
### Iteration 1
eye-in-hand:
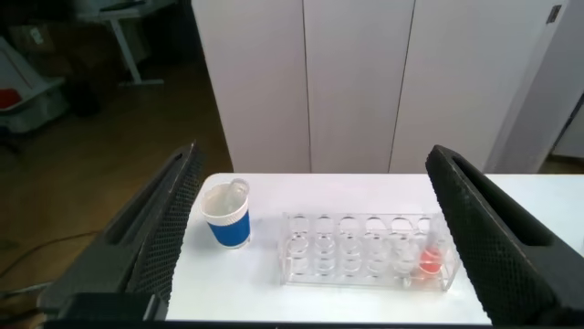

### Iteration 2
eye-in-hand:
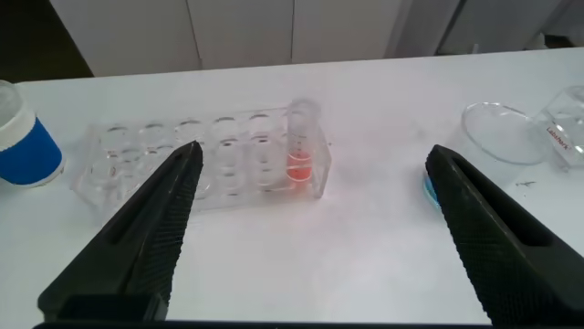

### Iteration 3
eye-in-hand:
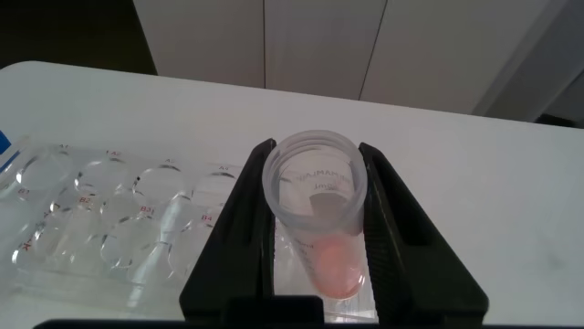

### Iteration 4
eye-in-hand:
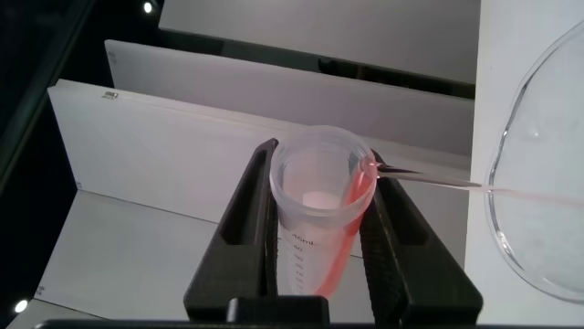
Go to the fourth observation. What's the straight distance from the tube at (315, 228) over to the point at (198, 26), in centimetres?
161.0

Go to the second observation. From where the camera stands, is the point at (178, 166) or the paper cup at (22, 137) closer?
point at (178, 166)

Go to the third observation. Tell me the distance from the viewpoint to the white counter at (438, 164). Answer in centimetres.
28.2

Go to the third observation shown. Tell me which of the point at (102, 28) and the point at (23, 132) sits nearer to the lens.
point at (23, 132)

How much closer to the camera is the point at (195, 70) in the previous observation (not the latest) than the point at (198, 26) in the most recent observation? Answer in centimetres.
42.3

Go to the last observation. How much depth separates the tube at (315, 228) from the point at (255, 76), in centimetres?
96.4

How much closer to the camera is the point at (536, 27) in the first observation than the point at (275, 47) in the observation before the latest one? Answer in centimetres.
26.7

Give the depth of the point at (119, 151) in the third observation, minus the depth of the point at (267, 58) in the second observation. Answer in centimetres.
-99.8

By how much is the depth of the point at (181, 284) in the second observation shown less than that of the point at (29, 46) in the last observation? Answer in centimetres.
169.5

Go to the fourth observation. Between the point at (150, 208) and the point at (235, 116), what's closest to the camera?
point at (235, 116)

